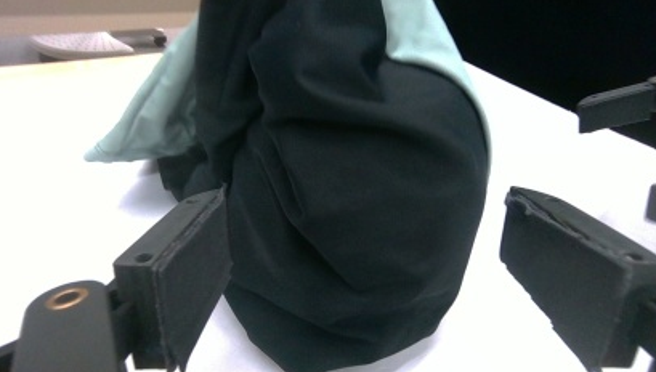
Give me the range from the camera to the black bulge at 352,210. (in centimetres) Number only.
12.6
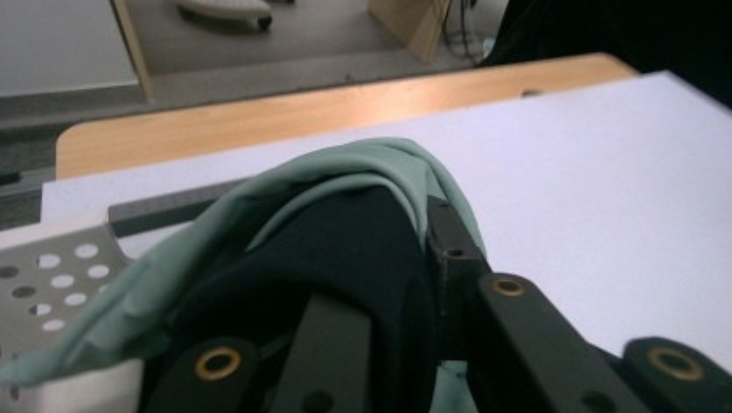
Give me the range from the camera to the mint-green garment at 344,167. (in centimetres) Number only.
9.6
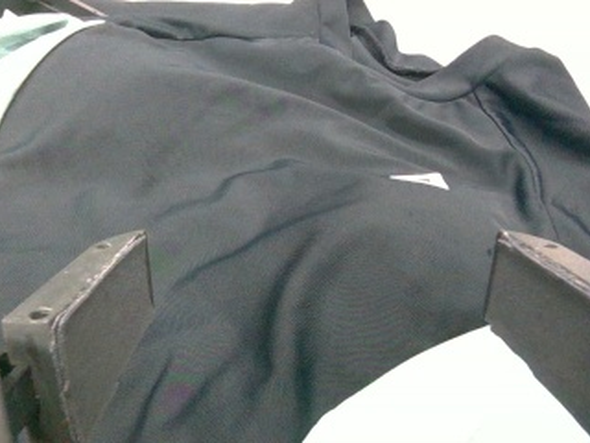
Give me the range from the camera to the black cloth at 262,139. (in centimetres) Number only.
19.7
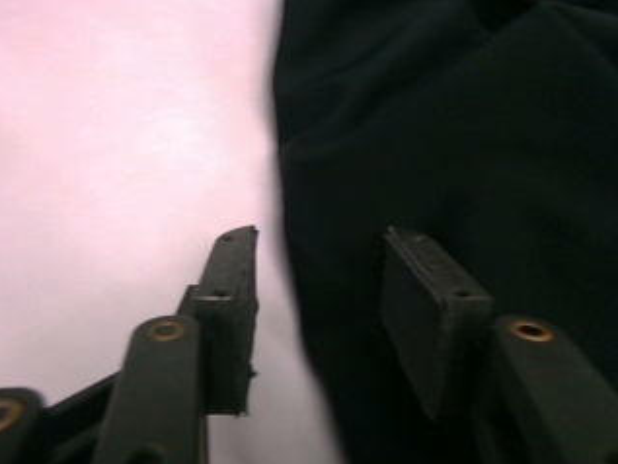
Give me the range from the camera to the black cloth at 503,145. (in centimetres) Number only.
10.6
